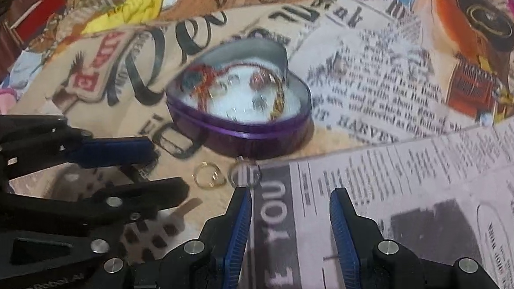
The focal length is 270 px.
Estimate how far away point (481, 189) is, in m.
0.158
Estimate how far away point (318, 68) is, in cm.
24.0
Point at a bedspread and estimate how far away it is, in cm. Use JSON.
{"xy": [406, 85], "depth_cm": 21.9}
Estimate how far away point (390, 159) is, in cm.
18.2
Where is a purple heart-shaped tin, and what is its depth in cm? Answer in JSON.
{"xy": [239, 134], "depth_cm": 16.6}
